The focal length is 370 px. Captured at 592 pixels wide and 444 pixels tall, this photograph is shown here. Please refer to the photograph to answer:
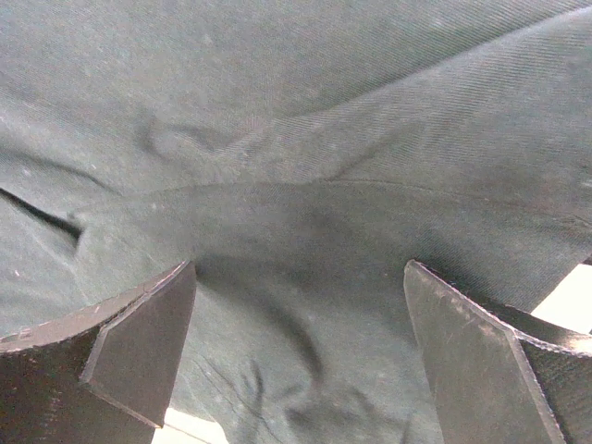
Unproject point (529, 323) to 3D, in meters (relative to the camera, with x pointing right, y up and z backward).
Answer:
(0.053, -0.022, -0.084)

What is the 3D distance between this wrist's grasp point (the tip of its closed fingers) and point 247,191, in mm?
40

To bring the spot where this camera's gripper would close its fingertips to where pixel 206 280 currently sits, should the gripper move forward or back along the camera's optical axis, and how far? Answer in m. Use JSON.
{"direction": "forward", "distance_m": 0.032}

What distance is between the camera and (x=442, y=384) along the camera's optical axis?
111 millimetres

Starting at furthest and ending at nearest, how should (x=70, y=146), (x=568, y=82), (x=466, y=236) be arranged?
(x=70, y=146)
(x=466, y=236)
(x=568, y=82)

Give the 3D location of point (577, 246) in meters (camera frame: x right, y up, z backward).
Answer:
(0.096, -0.007, -0.125)

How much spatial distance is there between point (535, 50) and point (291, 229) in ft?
0.346

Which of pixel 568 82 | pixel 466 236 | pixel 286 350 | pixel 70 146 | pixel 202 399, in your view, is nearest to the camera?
pixel 568 82

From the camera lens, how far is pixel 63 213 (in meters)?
0.185

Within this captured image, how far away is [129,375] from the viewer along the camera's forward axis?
9.3cm

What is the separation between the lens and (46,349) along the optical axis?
2.52 inches

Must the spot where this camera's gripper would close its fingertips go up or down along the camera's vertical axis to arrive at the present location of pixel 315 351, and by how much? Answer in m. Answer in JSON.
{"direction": "down", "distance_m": 0.045}

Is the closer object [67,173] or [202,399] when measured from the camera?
[67,173]

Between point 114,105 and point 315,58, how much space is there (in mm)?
88

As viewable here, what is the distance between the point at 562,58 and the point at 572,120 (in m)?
0.020

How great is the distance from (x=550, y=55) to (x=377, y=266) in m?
0.094

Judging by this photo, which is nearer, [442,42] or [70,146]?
[442,42]

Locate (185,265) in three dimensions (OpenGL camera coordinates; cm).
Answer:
(-4.5, -1.5, -13.9)

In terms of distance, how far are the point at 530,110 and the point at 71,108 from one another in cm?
18.0

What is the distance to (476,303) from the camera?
0.319 feet

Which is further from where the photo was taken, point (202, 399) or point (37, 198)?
point (202, 399)

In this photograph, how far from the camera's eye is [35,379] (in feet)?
0.199

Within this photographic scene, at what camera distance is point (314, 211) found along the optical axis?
5.97 inches

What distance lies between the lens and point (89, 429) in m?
0.077

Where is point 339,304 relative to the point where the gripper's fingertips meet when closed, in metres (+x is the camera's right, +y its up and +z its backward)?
(0.018, -0.018, -0.021)

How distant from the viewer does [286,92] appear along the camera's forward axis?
132 mm

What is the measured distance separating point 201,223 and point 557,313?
156mm
